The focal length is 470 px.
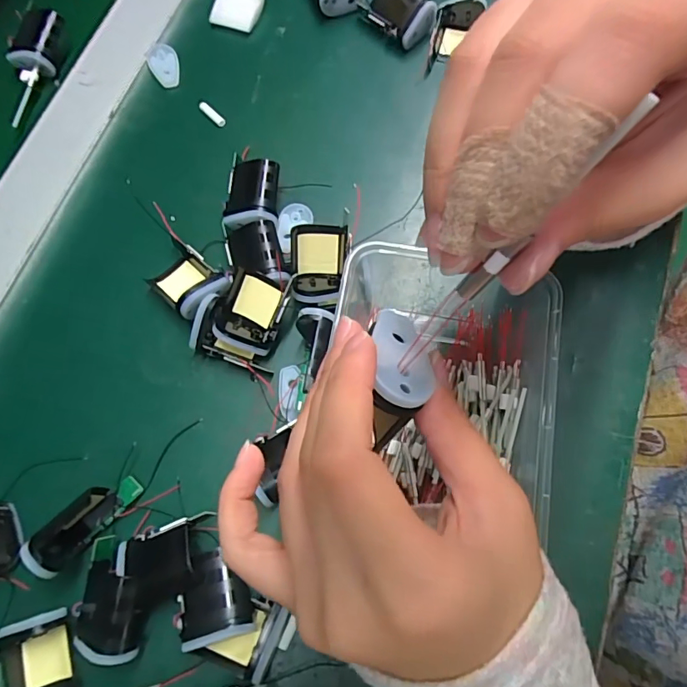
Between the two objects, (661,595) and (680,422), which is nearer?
(661,595)

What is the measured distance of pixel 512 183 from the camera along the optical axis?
91 mm

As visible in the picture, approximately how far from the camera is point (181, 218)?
0.326 meters

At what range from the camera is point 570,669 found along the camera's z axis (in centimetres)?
13.8

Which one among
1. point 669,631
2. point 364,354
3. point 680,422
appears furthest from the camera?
point 680,422

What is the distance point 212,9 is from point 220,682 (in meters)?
0.452

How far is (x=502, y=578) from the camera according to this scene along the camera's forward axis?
128 mm

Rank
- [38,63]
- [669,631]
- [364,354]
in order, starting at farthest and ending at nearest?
[38,63], [669,631], [364,354]

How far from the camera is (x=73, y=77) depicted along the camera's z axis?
1.172 feet

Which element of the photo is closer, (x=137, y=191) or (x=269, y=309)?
(x=269, y=309)

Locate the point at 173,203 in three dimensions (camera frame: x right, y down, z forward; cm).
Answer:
(-11.6, -9.6, 32.7)

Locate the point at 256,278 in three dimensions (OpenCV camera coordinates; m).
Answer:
(-0.052, -0.039, 0.282)

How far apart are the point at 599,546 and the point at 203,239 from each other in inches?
11.82

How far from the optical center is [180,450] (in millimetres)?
279

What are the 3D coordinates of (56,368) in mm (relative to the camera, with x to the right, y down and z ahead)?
(-178, 16, 296)

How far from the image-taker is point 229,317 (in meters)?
0.290

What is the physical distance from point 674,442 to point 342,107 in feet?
1.013

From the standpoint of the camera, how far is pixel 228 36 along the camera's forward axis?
0.370 m

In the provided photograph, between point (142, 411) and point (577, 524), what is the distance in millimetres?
259

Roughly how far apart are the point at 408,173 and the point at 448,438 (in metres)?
0.238

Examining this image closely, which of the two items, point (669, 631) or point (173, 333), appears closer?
point (669, 631)

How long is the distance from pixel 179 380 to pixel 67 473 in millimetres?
81

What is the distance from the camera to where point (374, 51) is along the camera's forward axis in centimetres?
36.0
